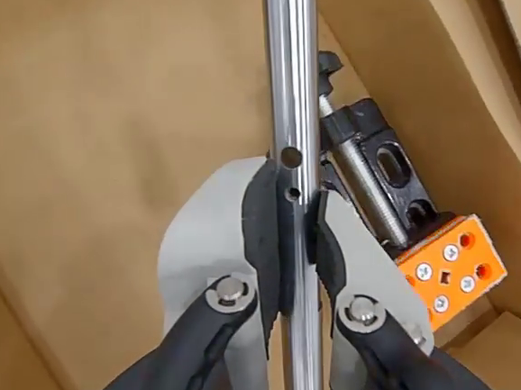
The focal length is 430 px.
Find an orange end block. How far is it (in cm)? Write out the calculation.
Location: (453, 267)
Edge pixels: (431, 237), (474, 301)
Size in pixels = √((474 - 431)² + (301 - 237)²) = 77 px
Real size ≈ 3.4 cm
Distance = focal length · real size / size in pixels = 430 · 3.4 / 77 = 19.0 cm
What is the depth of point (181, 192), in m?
0.20
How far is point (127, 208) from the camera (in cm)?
19.3
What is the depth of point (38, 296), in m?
0.18
